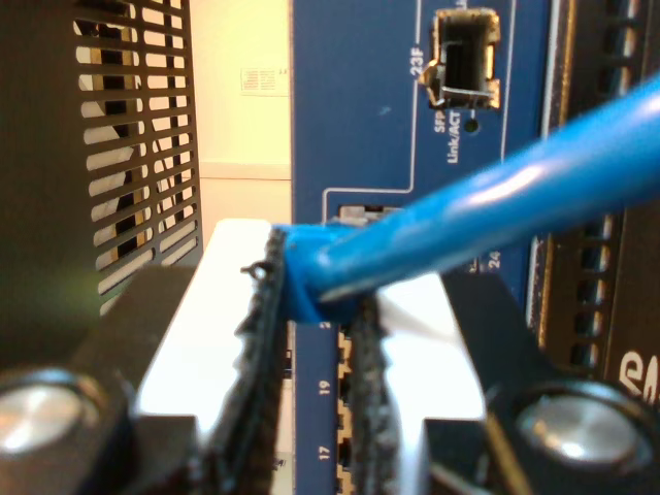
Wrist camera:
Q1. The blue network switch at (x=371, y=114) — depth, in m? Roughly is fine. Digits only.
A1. 0.11

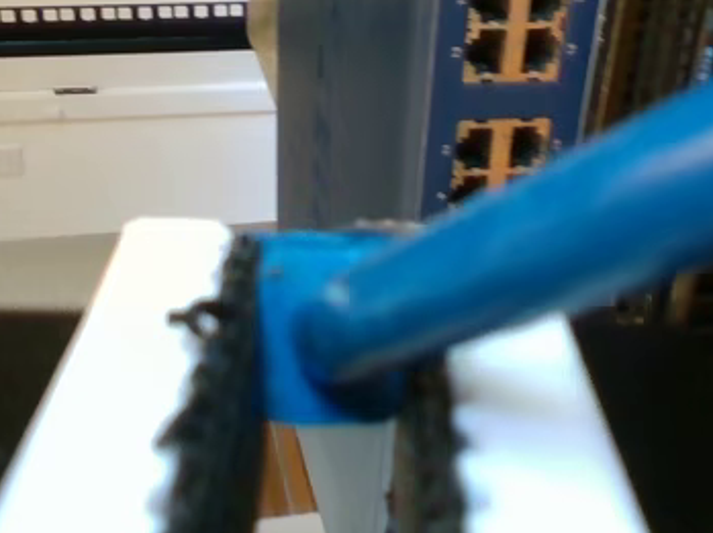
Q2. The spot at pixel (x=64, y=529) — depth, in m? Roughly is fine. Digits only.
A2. 0.07

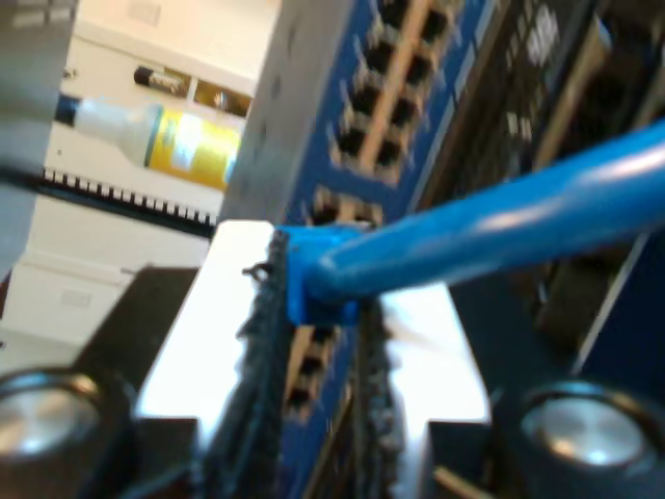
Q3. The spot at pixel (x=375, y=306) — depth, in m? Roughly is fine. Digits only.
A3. 0.08

